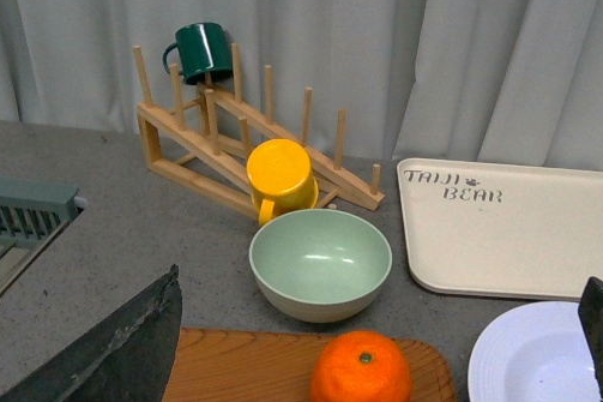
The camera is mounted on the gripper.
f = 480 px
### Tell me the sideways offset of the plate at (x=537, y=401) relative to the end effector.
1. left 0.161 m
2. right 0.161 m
2.

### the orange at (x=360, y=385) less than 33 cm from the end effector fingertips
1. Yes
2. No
1.

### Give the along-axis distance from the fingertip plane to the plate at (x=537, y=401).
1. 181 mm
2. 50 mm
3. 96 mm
1.

